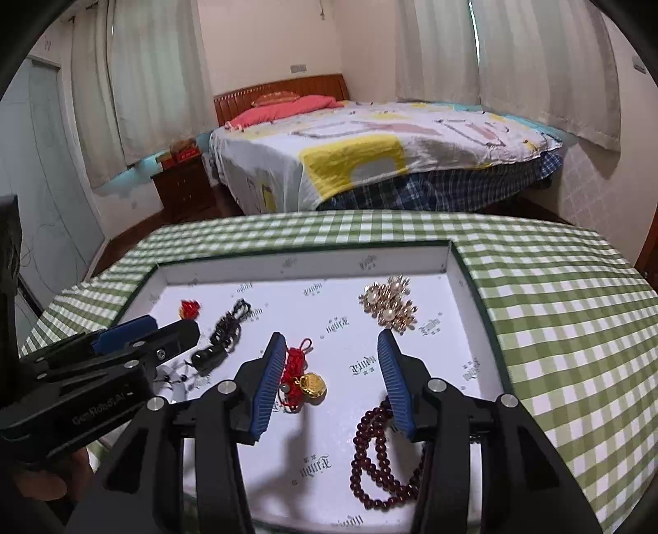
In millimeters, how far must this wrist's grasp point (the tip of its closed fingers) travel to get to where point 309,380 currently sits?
42

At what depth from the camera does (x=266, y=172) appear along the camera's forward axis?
0.54 m

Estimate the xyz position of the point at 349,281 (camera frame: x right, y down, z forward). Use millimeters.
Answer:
(15, 5, 231)

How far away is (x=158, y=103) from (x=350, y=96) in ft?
6.33

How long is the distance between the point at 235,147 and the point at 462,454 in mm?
1078

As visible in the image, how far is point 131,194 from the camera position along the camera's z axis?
5.662 feet

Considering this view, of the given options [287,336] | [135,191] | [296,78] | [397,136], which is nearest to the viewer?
[287,336]

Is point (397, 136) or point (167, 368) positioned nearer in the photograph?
point (167, 368)

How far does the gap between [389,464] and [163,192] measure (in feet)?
7.28

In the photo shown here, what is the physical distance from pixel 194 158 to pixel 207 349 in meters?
2.02

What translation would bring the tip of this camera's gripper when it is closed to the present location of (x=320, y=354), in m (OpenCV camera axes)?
(-0.010, 0.020, 0.047)

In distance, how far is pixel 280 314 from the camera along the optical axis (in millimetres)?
212

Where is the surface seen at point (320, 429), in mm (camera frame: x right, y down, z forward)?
(-7, 93, 134)

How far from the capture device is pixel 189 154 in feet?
5.36

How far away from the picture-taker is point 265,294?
0.768 ft

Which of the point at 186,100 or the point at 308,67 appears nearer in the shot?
the point at 186,100

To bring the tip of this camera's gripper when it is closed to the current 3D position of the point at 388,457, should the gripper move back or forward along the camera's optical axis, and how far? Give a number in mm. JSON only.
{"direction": "back", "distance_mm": 19}

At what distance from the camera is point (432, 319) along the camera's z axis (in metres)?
0.18

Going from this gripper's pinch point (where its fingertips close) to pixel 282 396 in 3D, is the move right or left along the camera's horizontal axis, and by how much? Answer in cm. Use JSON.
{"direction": "left", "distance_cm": 3.5}

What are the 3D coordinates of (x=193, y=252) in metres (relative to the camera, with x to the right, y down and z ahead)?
(-0.225, -0.039, 0.363)

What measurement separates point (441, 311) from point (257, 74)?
2642 mm

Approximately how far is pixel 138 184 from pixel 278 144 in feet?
7.11

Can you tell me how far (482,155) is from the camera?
56.6cm

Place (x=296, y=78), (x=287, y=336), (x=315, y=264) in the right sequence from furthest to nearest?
(x=296, y=78)
(x=315, y=264)
(x=287, y=336)

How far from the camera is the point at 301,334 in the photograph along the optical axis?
193 millimetres

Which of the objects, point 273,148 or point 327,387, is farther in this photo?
point 273,148

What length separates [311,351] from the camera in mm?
180
